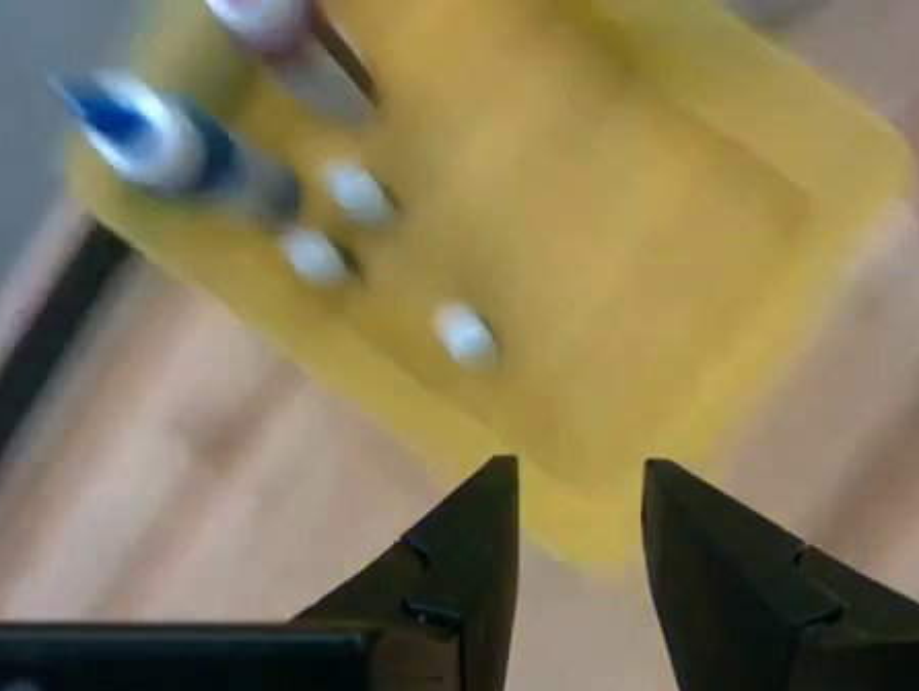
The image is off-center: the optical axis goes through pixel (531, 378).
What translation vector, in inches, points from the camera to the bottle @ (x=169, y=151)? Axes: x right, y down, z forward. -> (-4.5, -2.8, 8.3)
